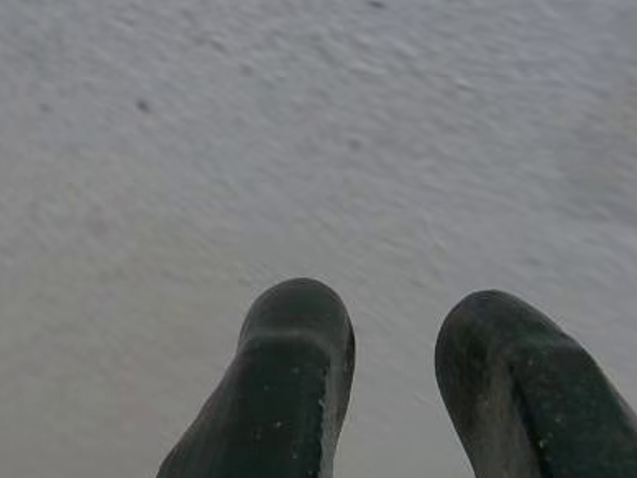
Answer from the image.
Now determine: the surface at (x=476, y=261) or the surface at (x=453, y=401), which is farther from the camera?
The surface at (x=476, y=261)
How far from the camera would you say the surface at (x=210, y=179) is?
18.4 cm
What's the z-distance of the surface at (x=86, y=132) from the camera?
17.7 cm
in the picture how much farther away the surface at (x=28, y=222) is than the surface at (x=77, y=35)
2.8 cm
Compute the depth of the surface at (x=219, y=12) in camera coordinates.
16.0 cm
